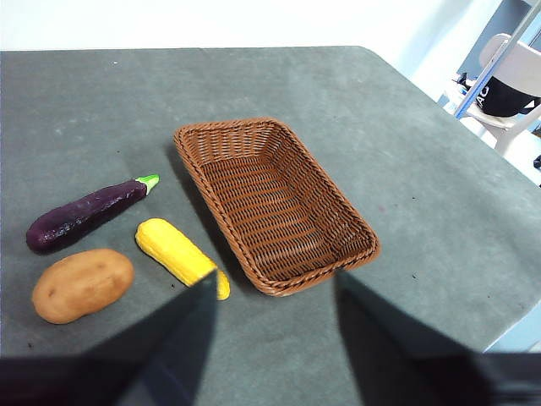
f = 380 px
[request] Any idea how wide the purple eggplant is?
[reply] Around 0.039 metres across.
[request] Give an estimate of the overall length of the purple eggplant.
[reply] Somewhere around 0.174 metres.
[request] Estimate the camera's range to the purple eggplant.
[reply] I'd say 0.440 metres.
